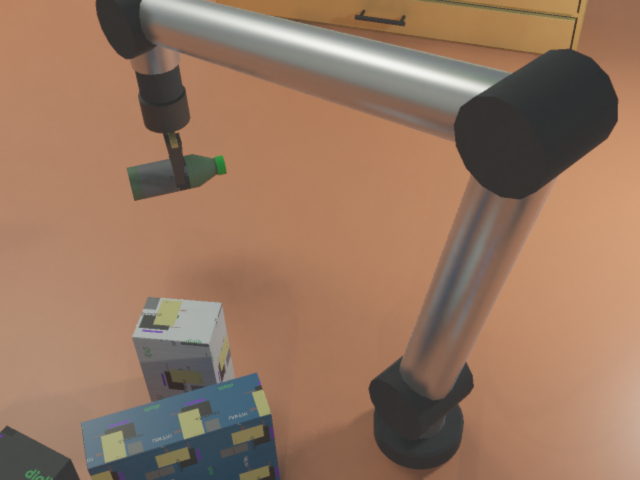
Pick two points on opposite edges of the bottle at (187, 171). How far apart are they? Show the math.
Physical size ~ 14.4 cm
Endpoints: (130, 184), (224, 164)
Size in the image = sqrt((224 - 130)**2 + (184 - 164)**2) = 96 px
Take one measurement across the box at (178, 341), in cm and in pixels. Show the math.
Physical size ~ 11.3 cm
Endpoints: (137, 353), (225, 328)
Size in the image = sqrt((225 - 137)**2 + (353 - 328)**2) = 91 px
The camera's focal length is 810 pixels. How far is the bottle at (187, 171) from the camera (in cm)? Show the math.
Depth = focal length * physical size / size in the image = 810 * 14.4 / 96 = 121.5 cm
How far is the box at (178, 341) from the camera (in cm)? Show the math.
Depth = focal length * physical size / size in the image = 810 * 11.3 / 91 = 100.6 cm
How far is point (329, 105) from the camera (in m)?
1.61
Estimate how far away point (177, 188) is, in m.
1.22
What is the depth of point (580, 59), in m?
0.63
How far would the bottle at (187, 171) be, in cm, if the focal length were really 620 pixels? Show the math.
Depth = focal length * physical size / size in the image = 620 * 14.4 / 96 = 93.0 cm
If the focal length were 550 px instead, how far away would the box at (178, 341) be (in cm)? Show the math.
Depth = focal length * physical size / size in the image = 550 * 11.3 / 91 = 68.3 cm
